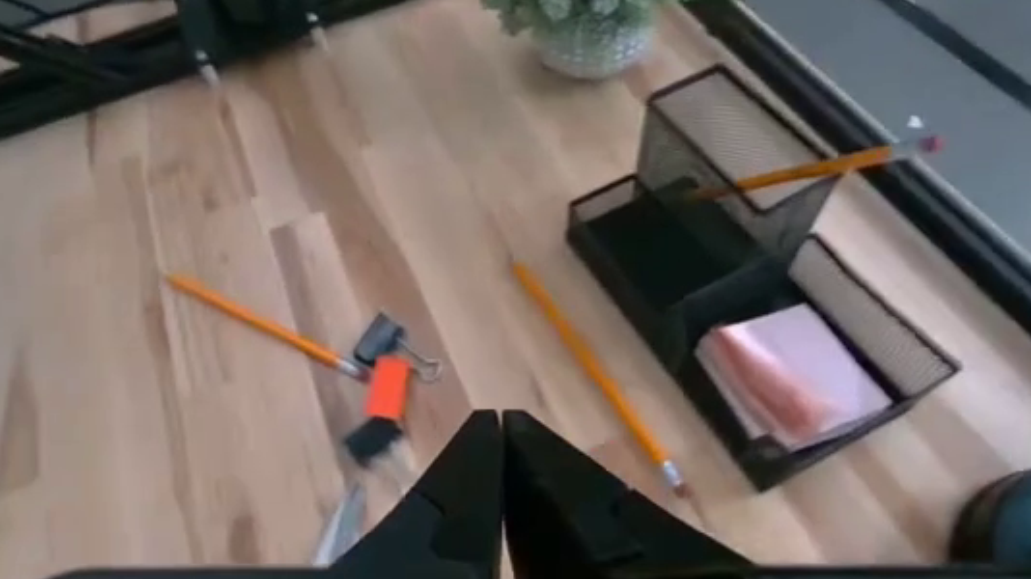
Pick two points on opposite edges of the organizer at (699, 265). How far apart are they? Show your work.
True size ≈ 21.3 cm
Edges: (645, 134), (871, 430)
Apparent size = √((871 − 645)² + (430 − 134)²) = 372 px
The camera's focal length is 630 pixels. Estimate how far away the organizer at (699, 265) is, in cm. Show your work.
Depth = focal length × true size ÷ apparent size = 630 × 21.3 ÷ 372 = 36.1 cm
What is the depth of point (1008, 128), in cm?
148.4
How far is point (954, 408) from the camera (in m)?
0.351
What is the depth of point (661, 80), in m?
0.505
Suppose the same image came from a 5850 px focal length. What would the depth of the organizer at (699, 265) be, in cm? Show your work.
Depth = focal length × true size ÷ apparent size = 5850 × 21.3 ÷ 372 = 335.0 cm
